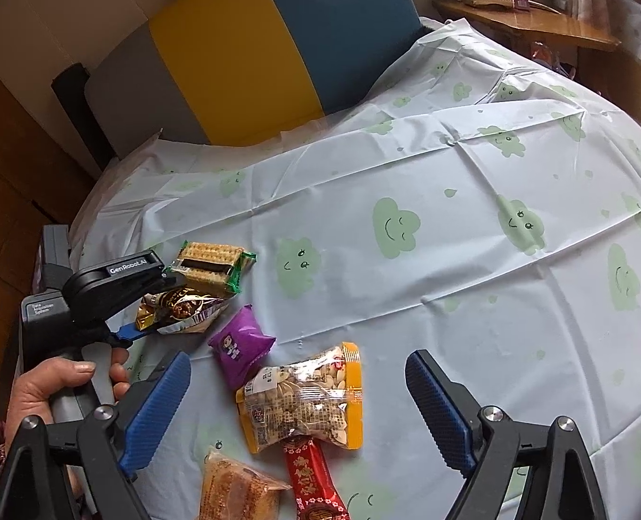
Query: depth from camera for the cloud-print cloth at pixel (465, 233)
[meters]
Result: 0.236
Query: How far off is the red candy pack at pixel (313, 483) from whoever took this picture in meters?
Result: 0.149
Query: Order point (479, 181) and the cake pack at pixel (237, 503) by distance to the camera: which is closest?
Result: cake pack at pixel (237, 503)
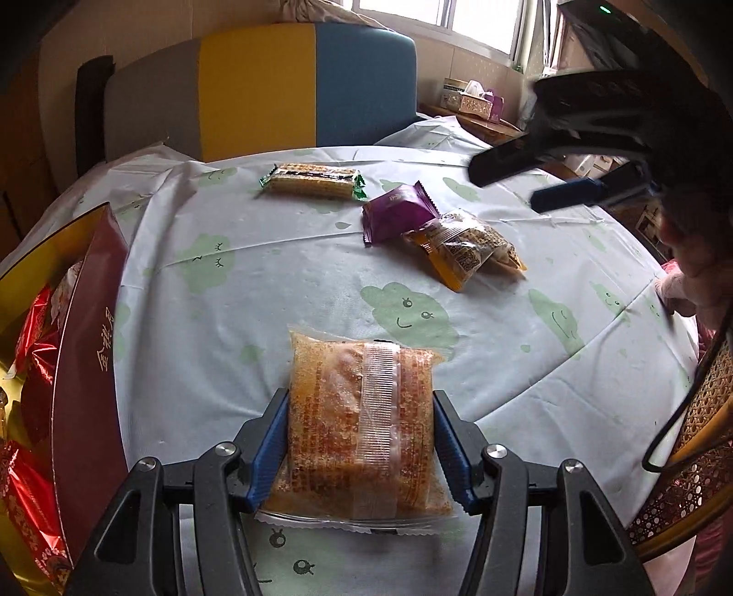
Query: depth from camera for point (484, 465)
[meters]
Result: 0.068
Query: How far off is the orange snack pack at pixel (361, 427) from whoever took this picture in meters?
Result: 0.095
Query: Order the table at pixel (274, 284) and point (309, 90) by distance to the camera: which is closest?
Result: table at pixel (274, 284)
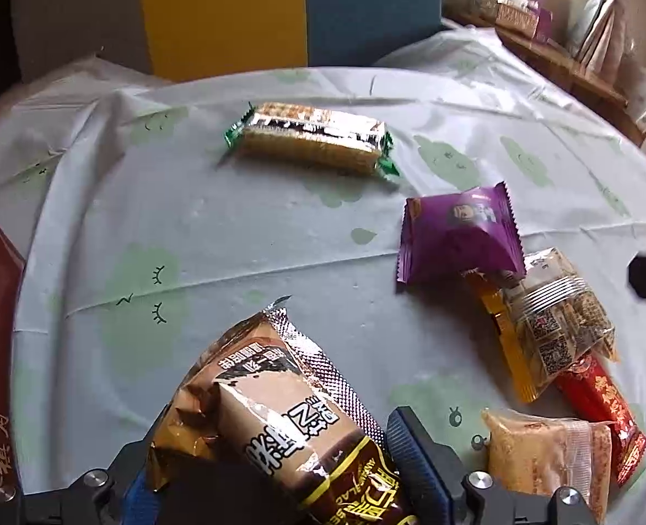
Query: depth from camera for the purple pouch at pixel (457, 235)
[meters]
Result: 0.146
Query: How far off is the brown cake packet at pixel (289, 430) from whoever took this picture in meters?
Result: 0.078
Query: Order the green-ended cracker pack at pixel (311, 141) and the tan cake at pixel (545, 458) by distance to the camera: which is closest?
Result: tan cake
